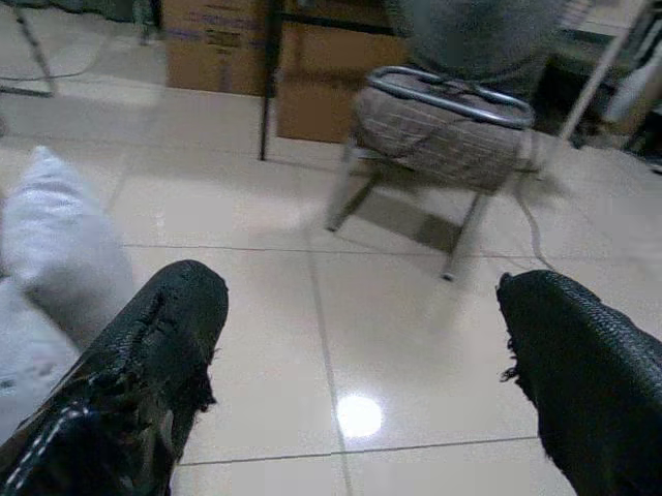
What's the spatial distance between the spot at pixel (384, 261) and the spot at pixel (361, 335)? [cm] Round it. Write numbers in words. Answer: twenty-seven centimetres
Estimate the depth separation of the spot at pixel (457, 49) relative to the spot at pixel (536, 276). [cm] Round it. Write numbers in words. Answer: eighty-seven centimetres
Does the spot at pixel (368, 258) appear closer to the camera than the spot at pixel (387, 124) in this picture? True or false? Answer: false
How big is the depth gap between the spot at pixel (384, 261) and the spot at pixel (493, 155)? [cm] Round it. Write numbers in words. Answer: twenty-seven centimetres
